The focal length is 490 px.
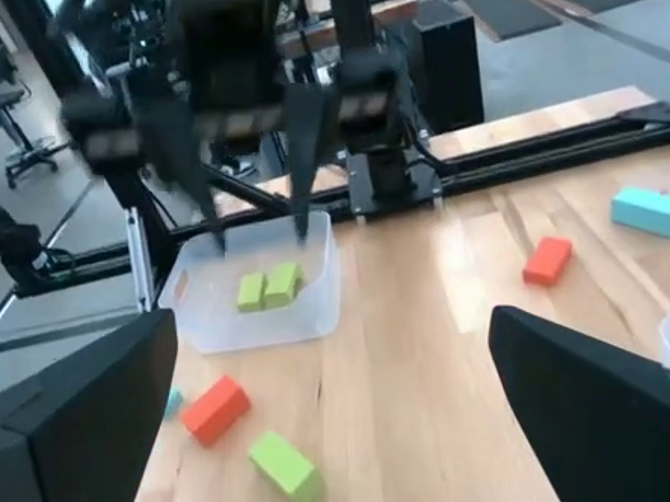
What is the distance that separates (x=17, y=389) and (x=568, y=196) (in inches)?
25.54

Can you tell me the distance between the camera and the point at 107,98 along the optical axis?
0.256 meters

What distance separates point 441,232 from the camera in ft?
2.046

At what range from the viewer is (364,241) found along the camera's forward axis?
2.136 ft

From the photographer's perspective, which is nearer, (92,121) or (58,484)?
(58,484)

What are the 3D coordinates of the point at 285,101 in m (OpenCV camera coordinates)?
(-0.028, -0.084, 0.268)

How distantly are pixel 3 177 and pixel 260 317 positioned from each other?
4.359m

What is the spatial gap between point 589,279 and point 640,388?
1.583 ft

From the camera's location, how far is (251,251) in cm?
63.1

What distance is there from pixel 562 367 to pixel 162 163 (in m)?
0.231

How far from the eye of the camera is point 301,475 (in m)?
0.386

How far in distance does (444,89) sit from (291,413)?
2257mm

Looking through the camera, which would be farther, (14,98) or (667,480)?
(14,98)

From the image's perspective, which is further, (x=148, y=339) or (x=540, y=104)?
(x=540, y=104)

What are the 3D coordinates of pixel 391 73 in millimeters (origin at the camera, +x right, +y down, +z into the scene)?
(34, -108, 292)

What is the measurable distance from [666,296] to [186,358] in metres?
0.497

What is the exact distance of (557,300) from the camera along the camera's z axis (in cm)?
49.4

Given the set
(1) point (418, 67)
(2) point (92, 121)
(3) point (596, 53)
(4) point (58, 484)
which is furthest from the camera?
(3) point (596, 53)

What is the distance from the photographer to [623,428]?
0.240ft

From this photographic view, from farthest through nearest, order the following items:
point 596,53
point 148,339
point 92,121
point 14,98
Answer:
1. point 14,98
2. point 596,53
3. point 92,121
4. point 148,339

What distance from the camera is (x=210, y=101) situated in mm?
257

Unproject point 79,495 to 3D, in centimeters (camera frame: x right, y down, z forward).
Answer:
(-3.5, 3.4, 6.3)

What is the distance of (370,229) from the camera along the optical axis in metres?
0.668
